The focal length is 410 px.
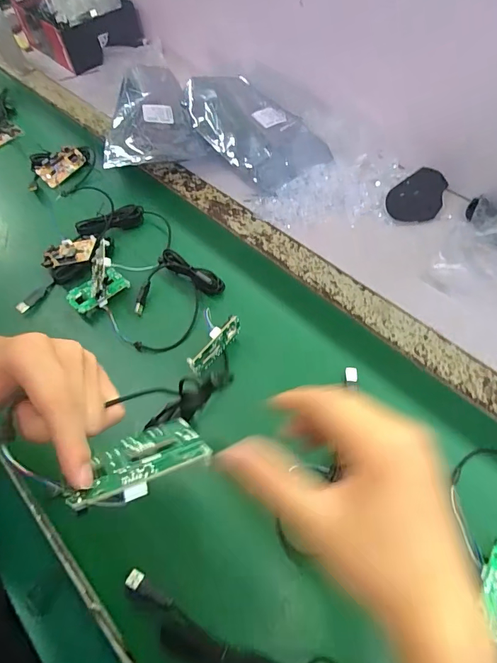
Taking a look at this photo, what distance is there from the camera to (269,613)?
1.235 ft

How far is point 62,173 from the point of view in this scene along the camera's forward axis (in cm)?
71.2

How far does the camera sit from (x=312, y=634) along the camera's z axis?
1.186 ft

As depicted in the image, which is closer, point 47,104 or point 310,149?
point 310,149

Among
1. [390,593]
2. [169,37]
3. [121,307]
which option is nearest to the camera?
[390,593]

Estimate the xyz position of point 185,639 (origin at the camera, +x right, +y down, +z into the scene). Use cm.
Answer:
(-5.5, 26.5, 36.6)

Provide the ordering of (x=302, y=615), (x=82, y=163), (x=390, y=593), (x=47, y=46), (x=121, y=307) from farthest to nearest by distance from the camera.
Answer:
(x=47, y=46) → (x=82, y=163) → (x=121, y=307) → (x=302, y=615) → (x=390, y=593)

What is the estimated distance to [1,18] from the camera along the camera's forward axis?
0.960m

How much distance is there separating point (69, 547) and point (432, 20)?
80.7cm

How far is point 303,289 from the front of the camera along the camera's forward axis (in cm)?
55.0

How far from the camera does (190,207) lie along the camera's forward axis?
65.4cm

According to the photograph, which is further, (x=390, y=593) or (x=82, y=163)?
(x=82, y=163)

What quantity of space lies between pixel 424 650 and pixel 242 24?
116.3cm

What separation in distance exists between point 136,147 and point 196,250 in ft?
0.771

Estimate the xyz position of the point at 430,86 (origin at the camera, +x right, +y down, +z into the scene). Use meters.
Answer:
(0.297, -0.401, 0.645)

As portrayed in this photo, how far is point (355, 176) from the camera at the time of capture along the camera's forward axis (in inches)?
25.10

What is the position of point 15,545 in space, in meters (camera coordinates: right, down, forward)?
(-0.229, 0.208, 0.406)

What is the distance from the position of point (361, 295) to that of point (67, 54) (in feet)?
3.116

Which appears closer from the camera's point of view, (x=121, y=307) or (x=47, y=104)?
(x=121, y=307)

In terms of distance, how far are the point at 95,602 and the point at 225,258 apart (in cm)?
42.8

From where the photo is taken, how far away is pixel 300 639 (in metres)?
0.360

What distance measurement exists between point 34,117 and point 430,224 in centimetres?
81.8

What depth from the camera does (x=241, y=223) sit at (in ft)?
2.032
